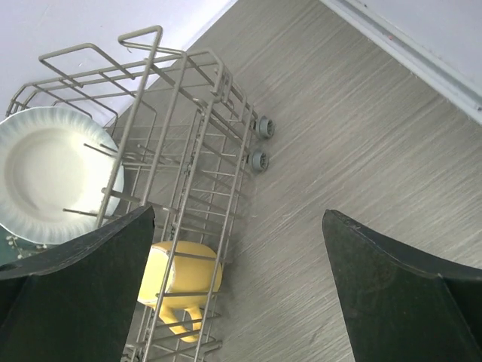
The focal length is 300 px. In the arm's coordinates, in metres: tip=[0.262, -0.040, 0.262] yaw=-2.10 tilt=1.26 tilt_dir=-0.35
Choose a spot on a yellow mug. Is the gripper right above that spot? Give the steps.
Yellow mug: at (191, 274)
Where the gripper would land: (338, 256)
Error right in the picture: about -0.141 m
Error up in the picture: about -0.022 m
Picture right, in the arm's axes = (cos(yaw), sin(yaw)) = (cos(-2.10), sin(-2.10)) = (-0.505, -0.863)
Picture up, in the arm's axes = (-sin(yaw), cos(yaw)) = (0.863, -0.505)
Move = error right * picture right + error up * picture up = -0.141 * (-0.505, -0.863) + (-0.022) * (0.863, -0.505) = (0.052, 0.133) m
New position = tip + move = (0.262, -0.040) + (0.052, 0.133) = (0.314, 0.093) m
Length of the move = sqrt(0.052^2 + 0.133^2) = 0.143 m
Lined up (within 0.02 m)? 0.143 >= 0.02, so no
